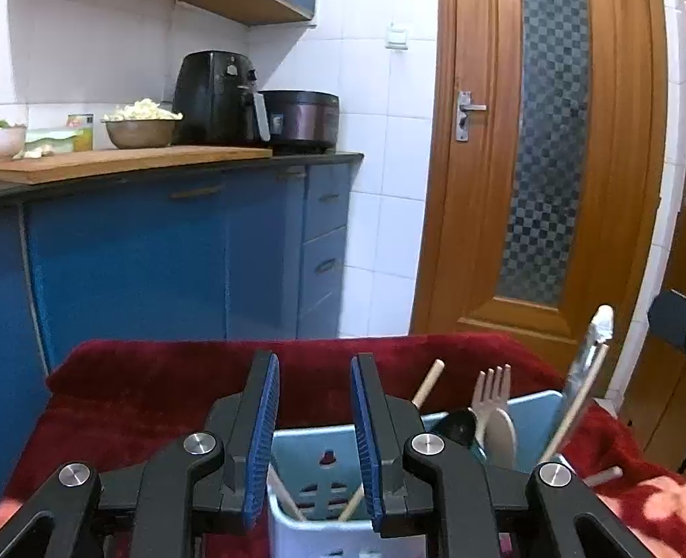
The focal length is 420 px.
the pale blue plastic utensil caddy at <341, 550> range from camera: 17 centimeters
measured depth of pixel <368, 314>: 169 centimeters
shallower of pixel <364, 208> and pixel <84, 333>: pixel <84, 333>
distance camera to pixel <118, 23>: 92 centimeters
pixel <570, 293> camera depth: 137 centimeters
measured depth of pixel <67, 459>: 26 centimeters
